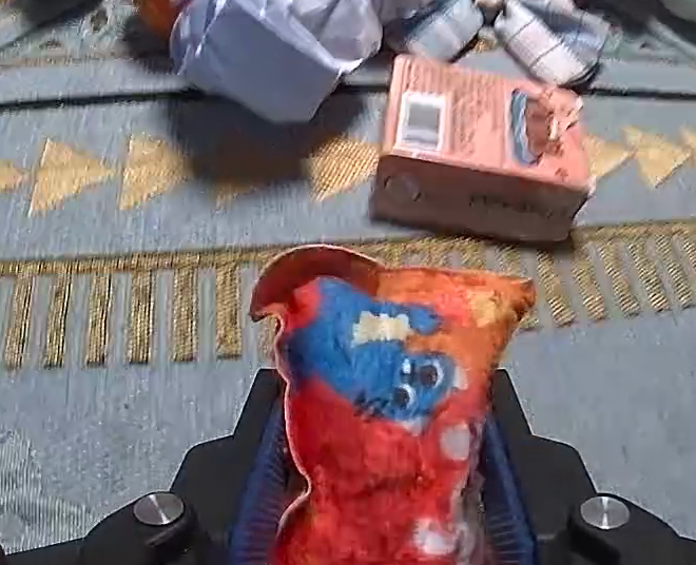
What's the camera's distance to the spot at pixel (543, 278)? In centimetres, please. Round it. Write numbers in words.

seventeen centimetres

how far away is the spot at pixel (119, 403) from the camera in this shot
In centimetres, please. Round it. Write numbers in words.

fourteen centimetres

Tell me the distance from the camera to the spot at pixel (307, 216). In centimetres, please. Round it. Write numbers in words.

seventeen centimetres

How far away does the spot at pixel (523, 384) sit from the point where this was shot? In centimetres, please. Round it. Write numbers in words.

fifteen centimetres

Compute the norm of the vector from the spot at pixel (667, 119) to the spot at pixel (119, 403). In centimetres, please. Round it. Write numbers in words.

twenty centimetres

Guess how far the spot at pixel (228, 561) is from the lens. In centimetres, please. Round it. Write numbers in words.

seven centimetres

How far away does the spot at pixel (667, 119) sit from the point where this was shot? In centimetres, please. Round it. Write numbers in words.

twenty-one centimetres

